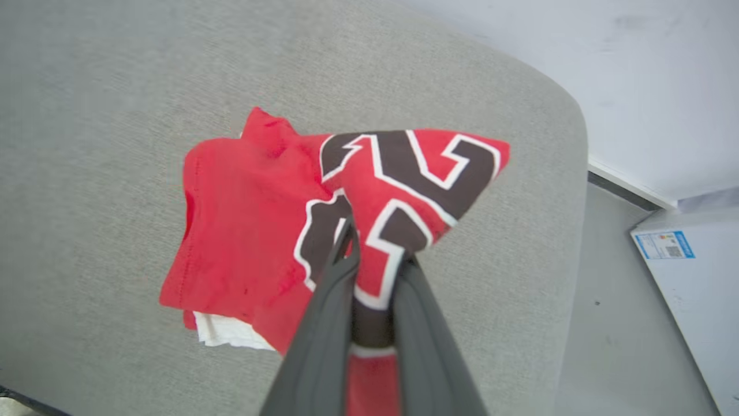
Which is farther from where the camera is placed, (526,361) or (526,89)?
(526,89)

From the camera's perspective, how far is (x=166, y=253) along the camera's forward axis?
0.743 ft

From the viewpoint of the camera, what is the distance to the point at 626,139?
0.58 meters

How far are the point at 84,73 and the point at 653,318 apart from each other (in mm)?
1160

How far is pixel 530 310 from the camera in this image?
0.28 m

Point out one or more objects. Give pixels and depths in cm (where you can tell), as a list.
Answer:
- blue label [666,245]: 63.6 cm
- garment [242,226]

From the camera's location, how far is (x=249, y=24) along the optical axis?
11.39 inches

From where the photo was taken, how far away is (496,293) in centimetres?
27.5

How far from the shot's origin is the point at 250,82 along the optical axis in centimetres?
27.0

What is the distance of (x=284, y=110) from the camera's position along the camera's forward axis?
26.9 cm

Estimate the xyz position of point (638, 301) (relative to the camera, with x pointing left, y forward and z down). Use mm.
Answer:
(-692, 685, 247)

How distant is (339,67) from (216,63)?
120mm

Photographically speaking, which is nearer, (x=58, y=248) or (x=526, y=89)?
(x=58, y=248)

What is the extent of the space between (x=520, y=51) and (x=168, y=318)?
637 mm

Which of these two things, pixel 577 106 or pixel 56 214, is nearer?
pixel 56 214

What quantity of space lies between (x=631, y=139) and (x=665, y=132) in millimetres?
56

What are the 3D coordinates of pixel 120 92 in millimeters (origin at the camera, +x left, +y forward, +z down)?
(222, 245, -100)

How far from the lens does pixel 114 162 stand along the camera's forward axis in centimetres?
23.2
